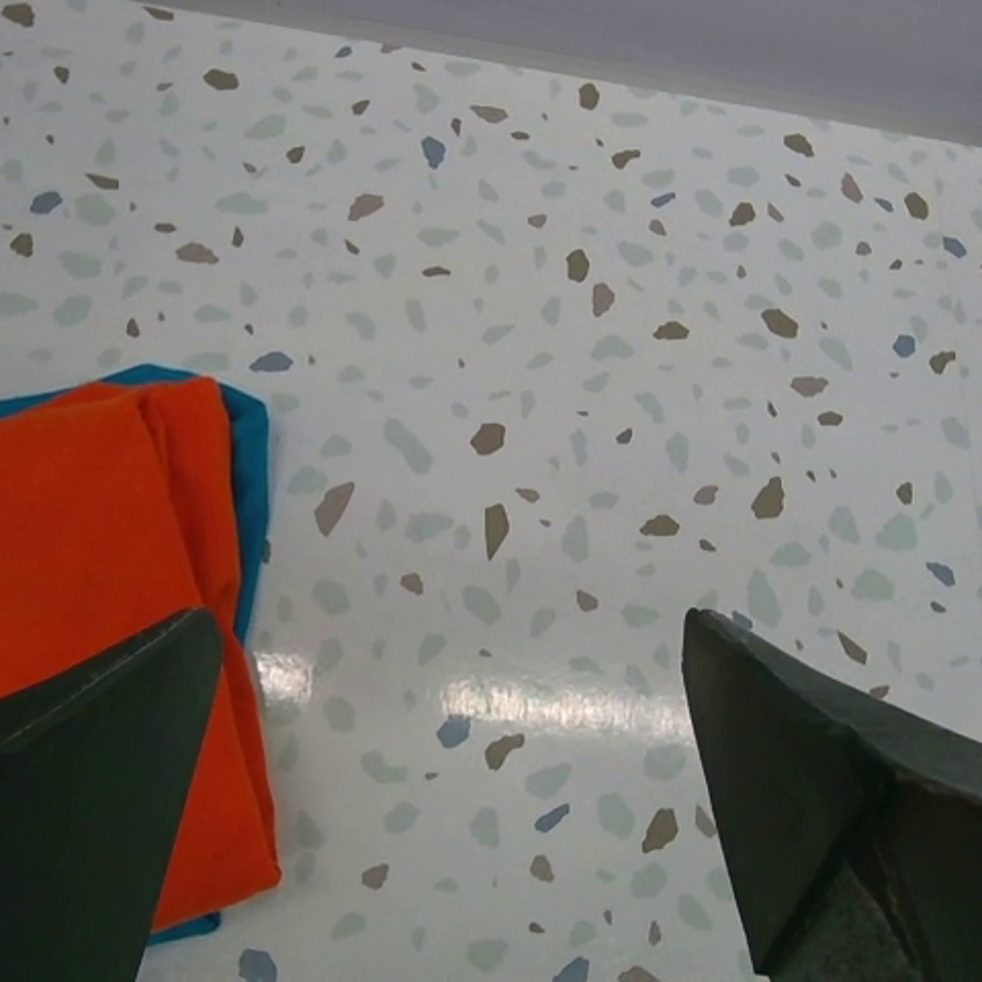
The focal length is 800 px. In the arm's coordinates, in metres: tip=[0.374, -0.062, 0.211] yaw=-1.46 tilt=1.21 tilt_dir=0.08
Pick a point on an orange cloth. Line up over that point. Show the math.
Orange cloth: at (3, 551)
Spot straight below the gripper: (420, 727)
Gap right in the image ≈ -0.158 m
Gap up in the image ≈ 0.057 m
Image right, in the arm's axes = (cos(yaw), sin(yaw)) = (cos(-1.46), sin(-1.46)) = (0.111, -0.994)
Image up, in the arm's axes = (-sin(yaw), cos(yaw)) = (0.994, 0.111)
Move = gap right × image right + gap up × image up = -0.158 × (0.111, -0.994) + 0.057 × (0.994, 0.111) = (0.039, 0.163) m
New position = tip + move = (0.374, -0.062) + (0.039, 0.163) = (0.413, 0.101) m
Distance to move = √(0.039² + 0.163²) = 0.168 m
Already lined up (within 0.02 m)? 0.168 ≥ 0.02, so no
